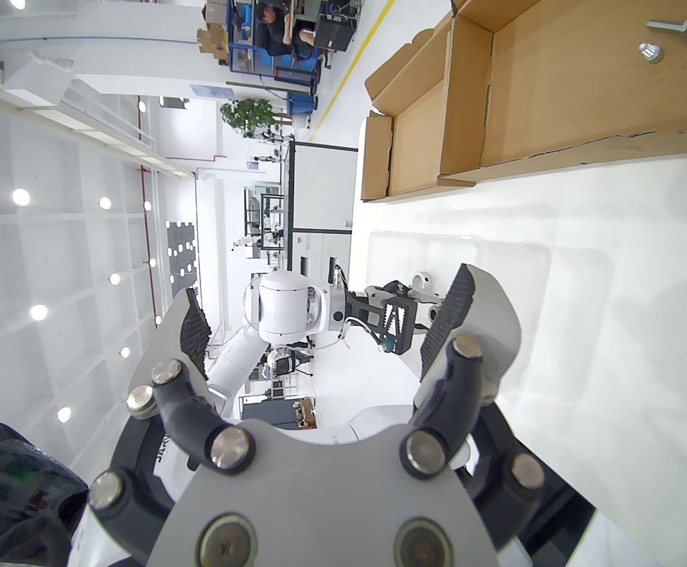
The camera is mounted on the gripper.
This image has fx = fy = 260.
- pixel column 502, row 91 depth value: 31.9 cm
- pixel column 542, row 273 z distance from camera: 27.9 cm
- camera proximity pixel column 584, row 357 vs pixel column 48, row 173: pixel column 584, row 357
